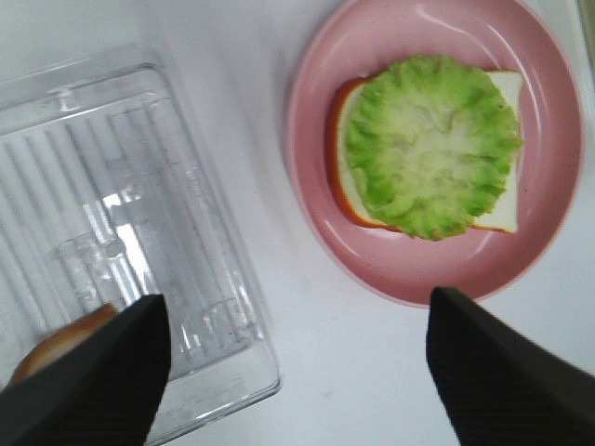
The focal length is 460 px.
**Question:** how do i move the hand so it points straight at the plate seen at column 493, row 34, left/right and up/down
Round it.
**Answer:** 0.14 m to the right / 0.07 m up

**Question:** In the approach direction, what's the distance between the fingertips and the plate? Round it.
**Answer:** 0.23 m

